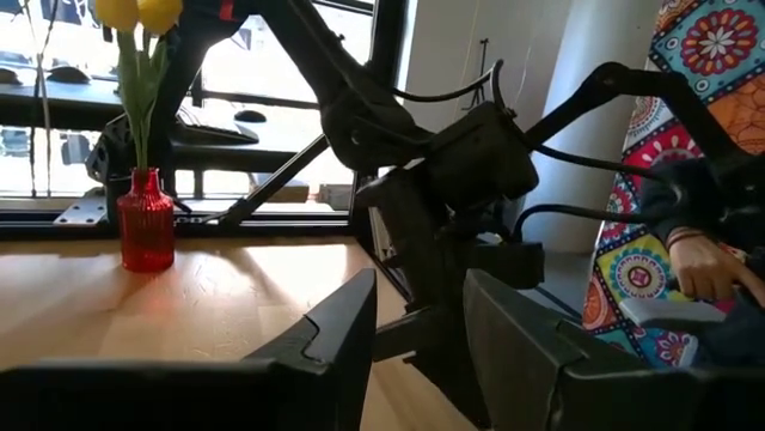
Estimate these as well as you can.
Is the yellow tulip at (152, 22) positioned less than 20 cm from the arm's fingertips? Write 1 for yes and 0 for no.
0

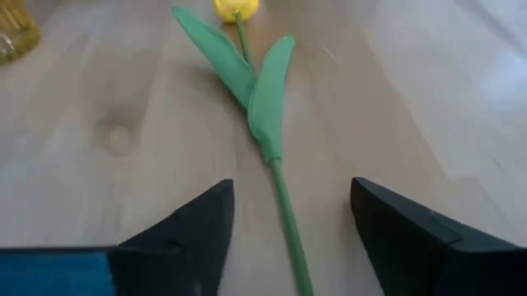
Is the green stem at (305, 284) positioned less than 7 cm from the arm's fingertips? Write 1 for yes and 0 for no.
1

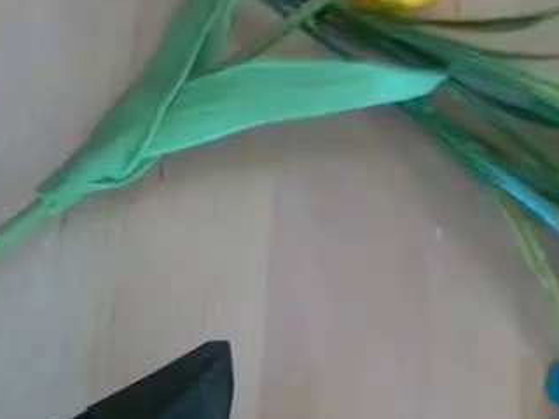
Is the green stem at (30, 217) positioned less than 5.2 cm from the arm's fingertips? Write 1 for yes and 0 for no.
0

